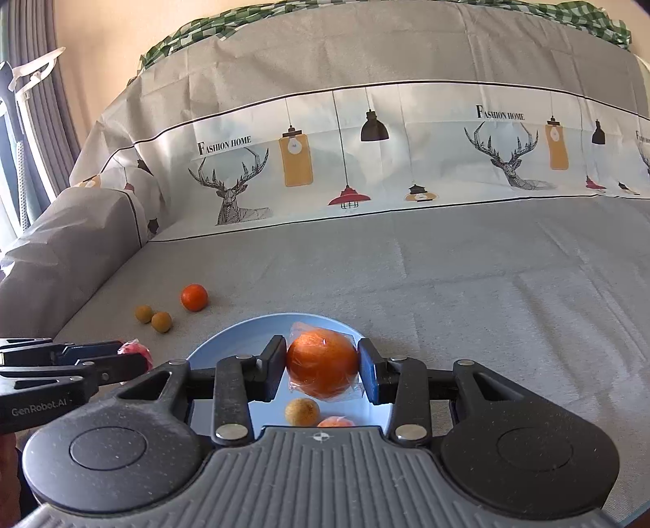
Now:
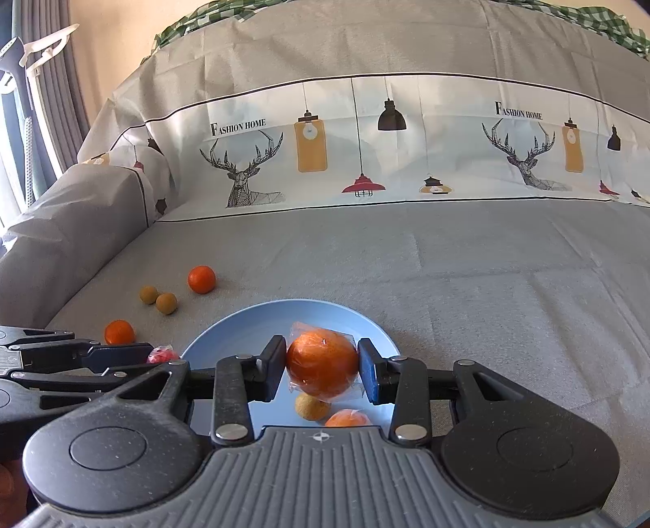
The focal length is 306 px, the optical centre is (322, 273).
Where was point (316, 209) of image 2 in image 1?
[303, 223]
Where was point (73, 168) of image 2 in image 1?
[66, 192]
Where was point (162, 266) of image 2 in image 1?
[156, 285]
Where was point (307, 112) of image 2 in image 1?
[291, 127]
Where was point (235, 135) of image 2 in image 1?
[222, 153]
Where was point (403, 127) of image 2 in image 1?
[386, 136]
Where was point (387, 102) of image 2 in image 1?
[369, 113]
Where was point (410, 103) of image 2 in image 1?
[391, 113]
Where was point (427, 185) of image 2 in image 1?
[412, 193]
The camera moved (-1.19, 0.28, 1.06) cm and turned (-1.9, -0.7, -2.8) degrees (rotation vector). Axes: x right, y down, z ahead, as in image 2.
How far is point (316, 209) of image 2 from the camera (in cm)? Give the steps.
Same point in image 1: (303, 223)
Lens distortion: small
With the camera's turn undone = (303, 223) rotated by (1.9, 0.7, 2.8) degrees = (309, 212)
Disparity in x = 309 - 316 = -7 px, too small to triangulate
Estimated depth: about 52.0 cm
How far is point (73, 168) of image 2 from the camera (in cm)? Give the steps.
Same point in image 1: (66, 192)
Lens distortion: too large to triangulate
Estimated depth: about 43.1 cm
